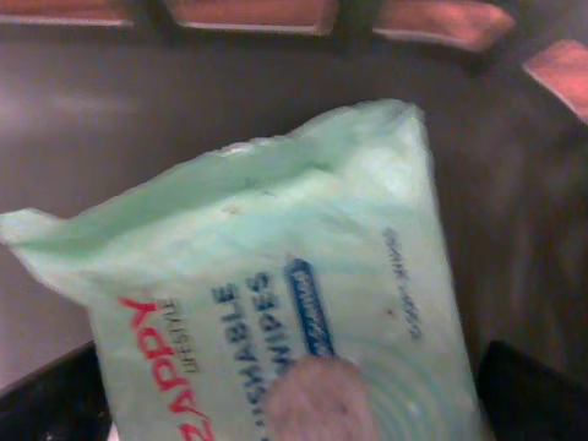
how far to the packet from the fingertips
3 centimetres
